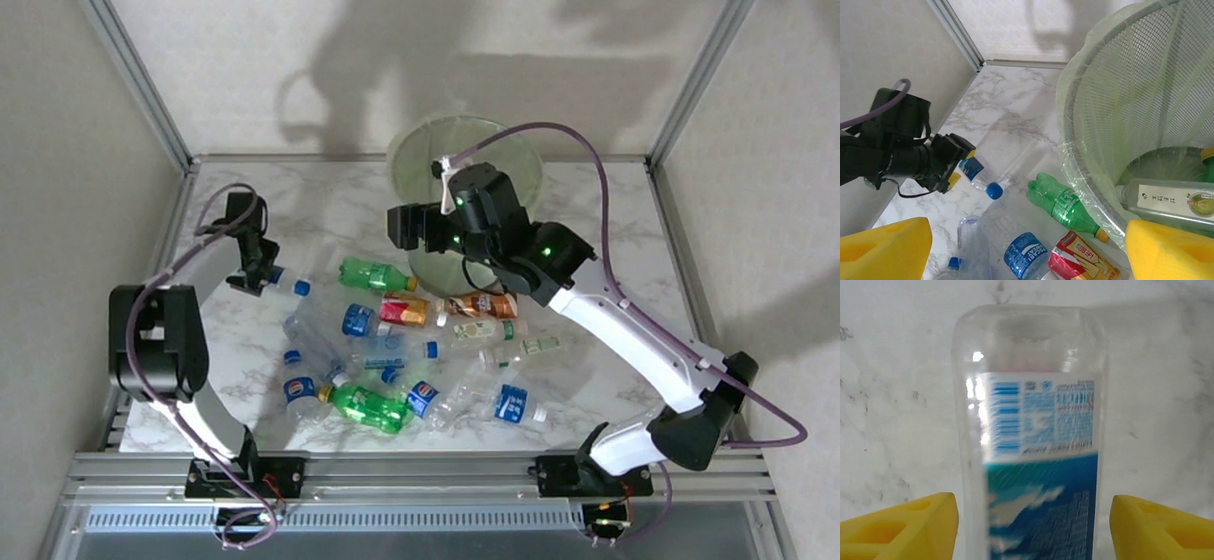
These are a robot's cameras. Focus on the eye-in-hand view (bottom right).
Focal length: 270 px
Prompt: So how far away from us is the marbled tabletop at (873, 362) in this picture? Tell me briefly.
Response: Roughly 11.5cm from the viewpoint.

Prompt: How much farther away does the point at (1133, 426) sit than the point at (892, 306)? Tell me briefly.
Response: 4.8cm.

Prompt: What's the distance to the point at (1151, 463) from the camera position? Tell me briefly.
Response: Around 17.2cm.

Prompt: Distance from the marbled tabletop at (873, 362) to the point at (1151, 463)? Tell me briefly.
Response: About 16.4cm, straight-line.

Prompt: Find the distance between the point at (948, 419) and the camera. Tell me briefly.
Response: Somewhere near 13.0cm.

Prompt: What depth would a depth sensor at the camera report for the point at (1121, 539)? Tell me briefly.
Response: Roughly 8.3cm.

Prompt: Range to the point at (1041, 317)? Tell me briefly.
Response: Roughly 12.9cm.

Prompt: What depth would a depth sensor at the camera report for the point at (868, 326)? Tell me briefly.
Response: Looks like 11.2cm.

